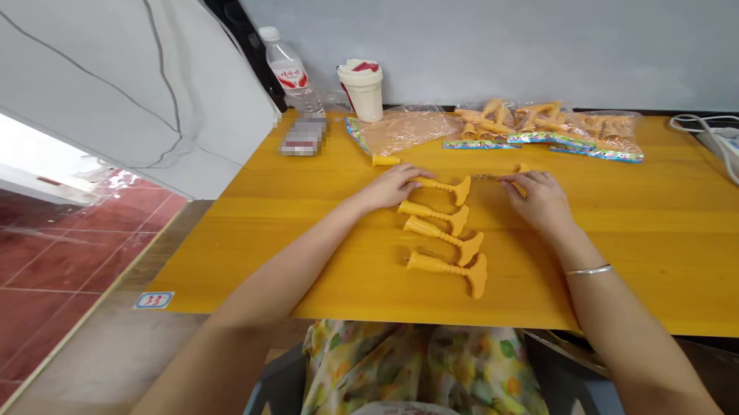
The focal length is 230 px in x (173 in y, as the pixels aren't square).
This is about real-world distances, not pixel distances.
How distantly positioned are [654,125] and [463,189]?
22.09 inches

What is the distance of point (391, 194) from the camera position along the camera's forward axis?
34.5 cm

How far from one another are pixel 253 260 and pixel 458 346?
416 millimetres

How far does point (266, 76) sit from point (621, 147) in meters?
0.800

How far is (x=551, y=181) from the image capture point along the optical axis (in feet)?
0.967

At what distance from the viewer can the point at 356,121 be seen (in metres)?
0.543

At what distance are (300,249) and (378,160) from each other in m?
0.249

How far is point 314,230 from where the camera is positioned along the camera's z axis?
32.6 centimetres

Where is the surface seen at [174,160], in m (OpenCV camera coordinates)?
(-0.763, -0.256, 1.092)

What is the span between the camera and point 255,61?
511 mm

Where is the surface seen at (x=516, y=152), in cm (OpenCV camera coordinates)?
(32.3, -15.8, 45.1)

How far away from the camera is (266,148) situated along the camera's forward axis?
1.808ft

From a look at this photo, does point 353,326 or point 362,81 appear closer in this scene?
point 362,81

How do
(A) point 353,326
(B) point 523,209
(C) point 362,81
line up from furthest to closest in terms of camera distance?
(A) point 353,326 → (C) point 362,81 → (B) point 523,209

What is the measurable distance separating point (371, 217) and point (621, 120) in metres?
0.625

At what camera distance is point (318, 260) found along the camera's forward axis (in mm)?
329

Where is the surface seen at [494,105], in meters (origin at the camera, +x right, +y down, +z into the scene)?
(0.292, -0.318, 0.476)

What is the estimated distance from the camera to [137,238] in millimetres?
1671

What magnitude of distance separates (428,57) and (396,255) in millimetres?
638

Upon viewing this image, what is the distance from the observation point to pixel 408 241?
14.54 inches

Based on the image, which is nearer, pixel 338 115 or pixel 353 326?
pixel 353 326

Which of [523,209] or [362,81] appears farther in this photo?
[362,81]

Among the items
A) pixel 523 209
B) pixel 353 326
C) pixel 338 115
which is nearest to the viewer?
pixel 523 209
